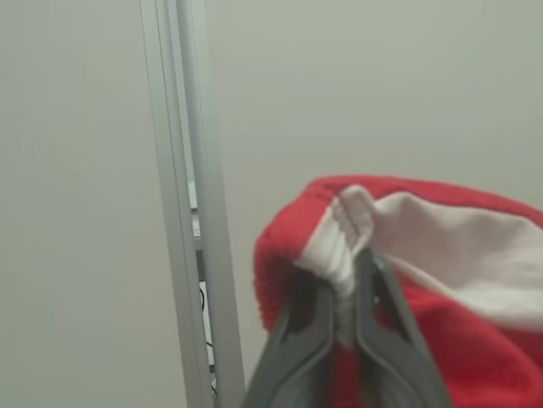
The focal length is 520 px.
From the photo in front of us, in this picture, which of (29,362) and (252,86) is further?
(252,86)

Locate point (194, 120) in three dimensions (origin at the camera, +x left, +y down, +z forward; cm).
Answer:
(9.4, -10.6, 68.4)

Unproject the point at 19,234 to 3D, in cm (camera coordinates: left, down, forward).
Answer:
(27.4, 3.4, 61.4)

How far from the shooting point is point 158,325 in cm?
64.7

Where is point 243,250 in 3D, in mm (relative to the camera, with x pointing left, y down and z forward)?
(34, 59, 688)

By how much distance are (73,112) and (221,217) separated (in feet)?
0.68

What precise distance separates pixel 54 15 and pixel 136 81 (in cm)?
11.2

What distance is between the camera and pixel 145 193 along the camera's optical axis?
0.66m

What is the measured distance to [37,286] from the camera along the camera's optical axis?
2.016ft

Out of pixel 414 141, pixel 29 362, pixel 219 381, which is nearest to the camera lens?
pixel 29 362

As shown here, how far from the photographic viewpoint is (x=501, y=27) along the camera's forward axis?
833 mm

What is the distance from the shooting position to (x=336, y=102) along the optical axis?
73.6 centimetres

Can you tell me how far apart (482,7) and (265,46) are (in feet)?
1.27

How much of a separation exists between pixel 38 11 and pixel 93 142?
0.519 feet

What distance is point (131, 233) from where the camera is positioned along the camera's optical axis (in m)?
0.65

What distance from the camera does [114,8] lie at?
0.66 metres

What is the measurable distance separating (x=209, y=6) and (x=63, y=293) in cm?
39.5

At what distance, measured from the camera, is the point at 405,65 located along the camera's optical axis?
30.44 inches

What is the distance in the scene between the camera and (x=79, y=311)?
624 millimetres

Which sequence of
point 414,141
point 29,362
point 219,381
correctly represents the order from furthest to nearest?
point 414,141
point 219,381
point 29,362

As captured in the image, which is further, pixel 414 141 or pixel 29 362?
pixel 414 141

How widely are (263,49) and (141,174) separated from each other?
0.762ft

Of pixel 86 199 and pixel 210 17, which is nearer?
pixel 86 199
